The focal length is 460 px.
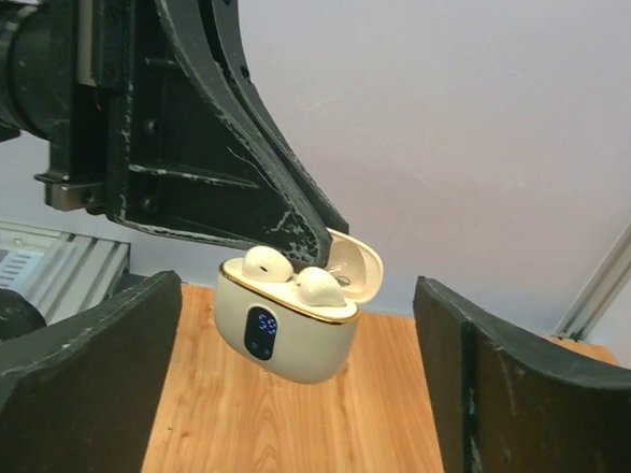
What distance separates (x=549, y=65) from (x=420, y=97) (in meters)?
0.159

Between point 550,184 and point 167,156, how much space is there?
0.599 meters

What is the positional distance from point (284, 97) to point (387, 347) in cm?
34.2

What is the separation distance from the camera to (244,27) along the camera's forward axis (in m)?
0.510

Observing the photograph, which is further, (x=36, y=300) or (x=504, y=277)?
(x=504, y=277)

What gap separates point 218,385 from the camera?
48.8cm

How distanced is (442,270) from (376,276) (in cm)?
56.7

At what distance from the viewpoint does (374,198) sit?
629mm

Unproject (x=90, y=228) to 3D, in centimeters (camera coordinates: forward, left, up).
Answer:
(63.1, 30.9, 1.1)

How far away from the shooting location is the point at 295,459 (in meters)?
0.439

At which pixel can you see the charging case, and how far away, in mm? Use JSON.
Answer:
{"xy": [291, 338], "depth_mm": 144}

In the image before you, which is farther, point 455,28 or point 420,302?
point 455,28

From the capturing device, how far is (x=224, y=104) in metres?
0.160

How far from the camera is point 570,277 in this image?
28.54 inches

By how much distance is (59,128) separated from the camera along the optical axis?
16.2 centimetres

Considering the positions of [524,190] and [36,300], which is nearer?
[36,300]

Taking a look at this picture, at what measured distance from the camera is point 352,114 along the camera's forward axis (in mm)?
568

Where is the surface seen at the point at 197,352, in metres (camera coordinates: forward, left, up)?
(0.520, 0.133, -0.130)
